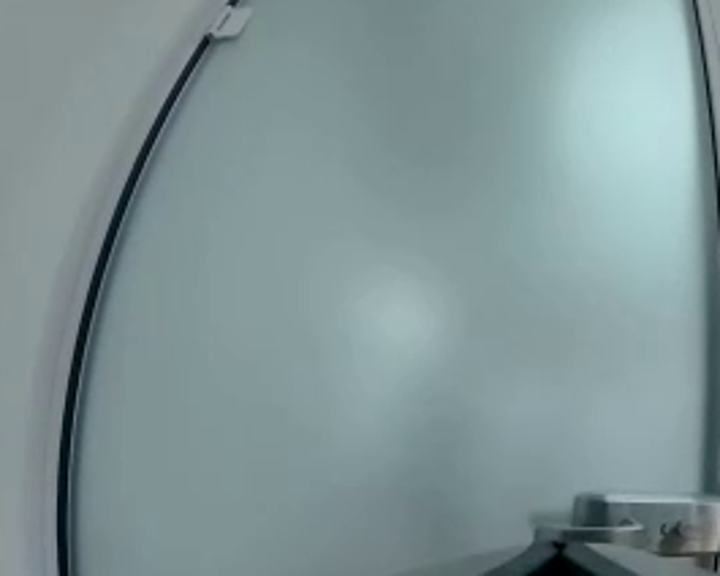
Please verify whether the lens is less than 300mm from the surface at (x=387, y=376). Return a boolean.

false

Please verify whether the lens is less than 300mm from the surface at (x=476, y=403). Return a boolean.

false

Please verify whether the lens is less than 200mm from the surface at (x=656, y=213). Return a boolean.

false

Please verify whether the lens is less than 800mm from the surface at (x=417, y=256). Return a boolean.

true

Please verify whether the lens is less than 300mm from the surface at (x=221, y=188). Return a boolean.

false

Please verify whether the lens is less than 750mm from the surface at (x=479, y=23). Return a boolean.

true

